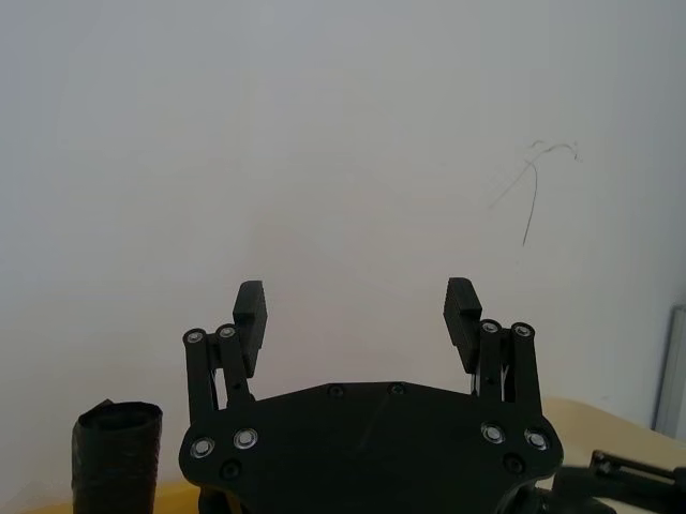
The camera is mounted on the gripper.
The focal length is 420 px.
Measured point to point, the surface at (277, 283) and the surface at (388, 35) are 260mm apart.
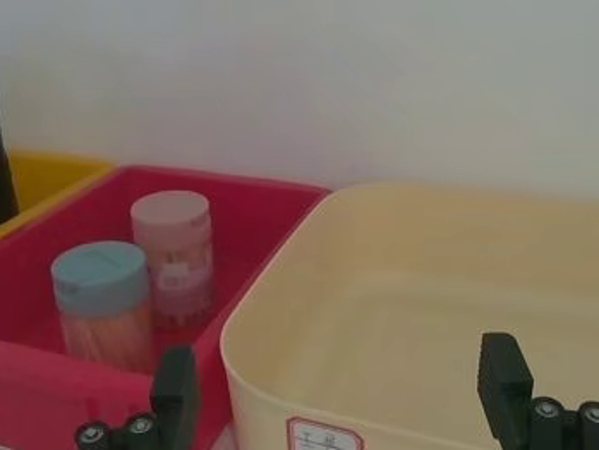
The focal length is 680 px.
Measured point to point, the surface at (512, 425) and the surface at (474, 105) are 334mm apart.
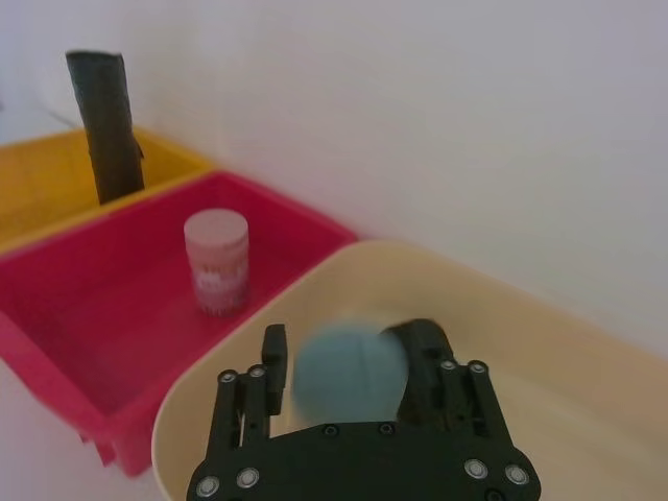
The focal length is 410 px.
Measured point to point, the surface at (79, 56) and the surface at (592, 122) are 397mm apart.
